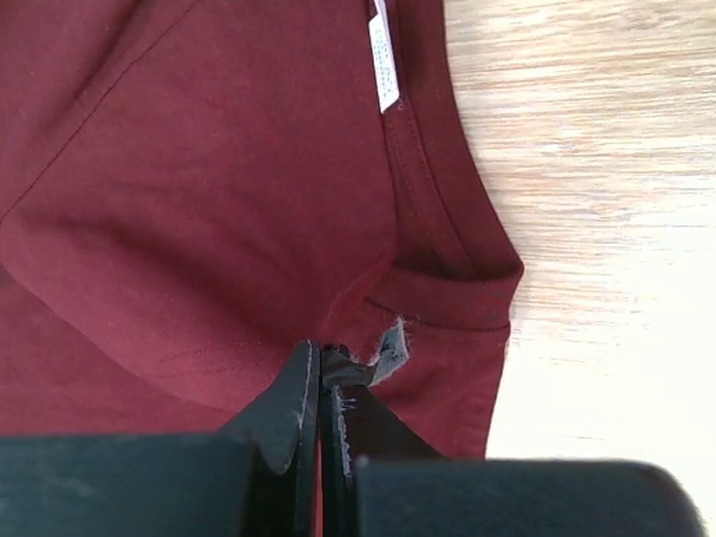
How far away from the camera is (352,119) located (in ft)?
0.66

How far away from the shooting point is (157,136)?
22.6cm

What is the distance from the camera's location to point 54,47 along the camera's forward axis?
23.3 centimetres

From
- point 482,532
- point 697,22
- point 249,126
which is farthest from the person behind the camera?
point 249,126

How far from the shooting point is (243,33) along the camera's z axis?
203 millimetres

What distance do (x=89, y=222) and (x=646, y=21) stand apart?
22.6 centimetres

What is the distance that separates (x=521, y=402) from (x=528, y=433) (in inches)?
0.52

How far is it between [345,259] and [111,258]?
104 mm

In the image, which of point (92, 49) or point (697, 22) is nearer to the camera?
point (697, 22)

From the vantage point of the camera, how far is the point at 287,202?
21.5 cm

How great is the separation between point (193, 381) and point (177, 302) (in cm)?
3.6

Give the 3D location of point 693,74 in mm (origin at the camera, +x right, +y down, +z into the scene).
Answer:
(100, -58, 167)

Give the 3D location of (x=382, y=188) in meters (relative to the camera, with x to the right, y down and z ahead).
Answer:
(0.009, -0.029, 0.202)

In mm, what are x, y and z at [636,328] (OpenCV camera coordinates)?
(94, 21, 187)

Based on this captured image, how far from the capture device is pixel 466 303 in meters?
0.20

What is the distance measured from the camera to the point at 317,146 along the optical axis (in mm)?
206

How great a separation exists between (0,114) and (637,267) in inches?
11.20

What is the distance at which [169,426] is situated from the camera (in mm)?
266

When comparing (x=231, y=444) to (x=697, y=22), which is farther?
(x=697, y=22)

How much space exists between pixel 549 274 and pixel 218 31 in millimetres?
152

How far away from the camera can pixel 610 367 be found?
192 millimetres

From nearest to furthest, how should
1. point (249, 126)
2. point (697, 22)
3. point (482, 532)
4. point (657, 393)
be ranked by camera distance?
point (482, 532) → point (697, 22) → point (657, 393) → point (249, 126)

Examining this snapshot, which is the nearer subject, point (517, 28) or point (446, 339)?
point (517, 28)
